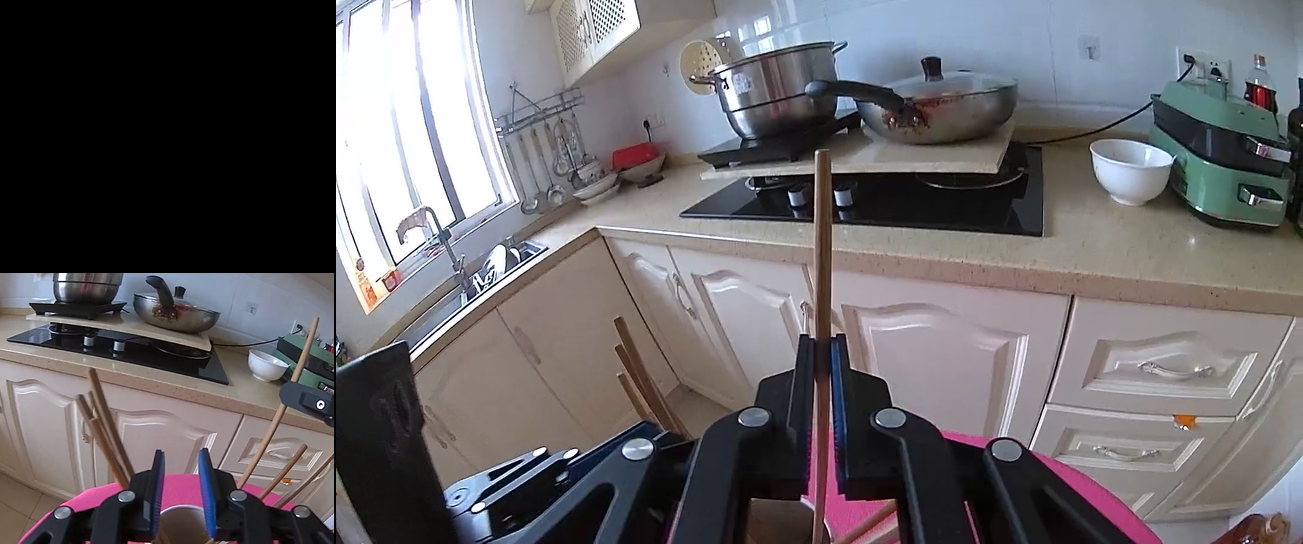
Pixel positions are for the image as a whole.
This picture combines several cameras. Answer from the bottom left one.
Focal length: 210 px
Query: Estimate the distance from the camera to the point at (227, 397). Report lengths in m.
Result: 0.507 metres
Query: Can you tell how far the point at (231, 298) is from the camera? Report lengths in m.
Result: 0.886 metres
Query: What is the distance between the camera and the point at (102, 374)? Report lengths in m.
Result: 0.509 metres
Query: Depth reading at the point at (125, 406)? Report lengths in m.
Result: 0.557 metres
